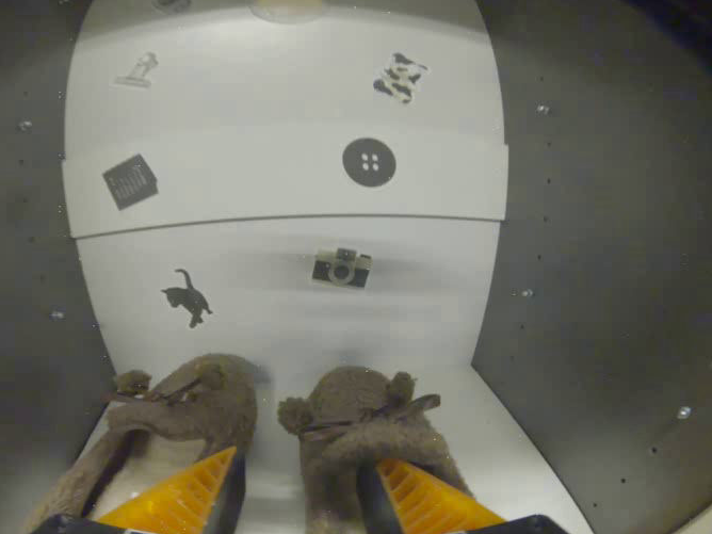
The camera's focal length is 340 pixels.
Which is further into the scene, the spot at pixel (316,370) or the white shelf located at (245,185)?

The spot at pixel (316,370)

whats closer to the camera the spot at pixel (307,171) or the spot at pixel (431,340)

The spot at pixel (307,171)

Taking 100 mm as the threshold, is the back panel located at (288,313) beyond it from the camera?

Yes

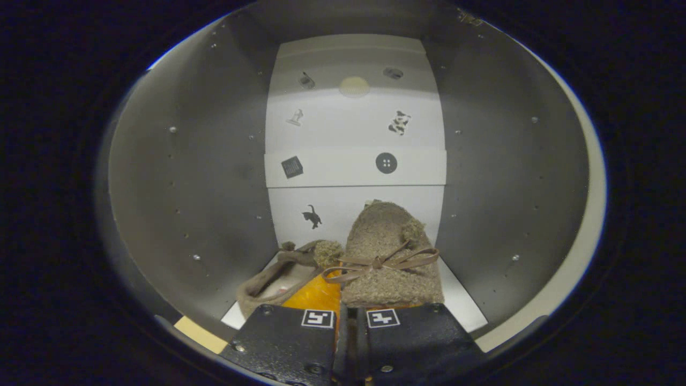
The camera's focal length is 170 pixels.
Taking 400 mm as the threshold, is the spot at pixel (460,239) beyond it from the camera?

No

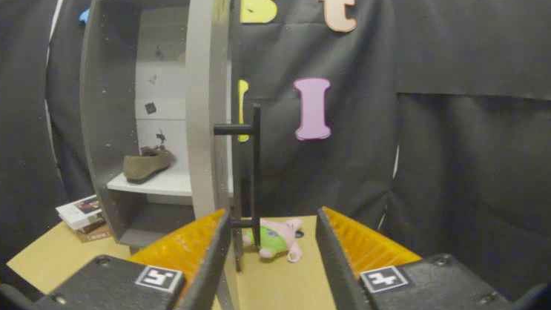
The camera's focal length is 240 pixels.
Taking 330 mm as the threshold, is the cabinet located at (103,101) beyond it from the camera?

Yes

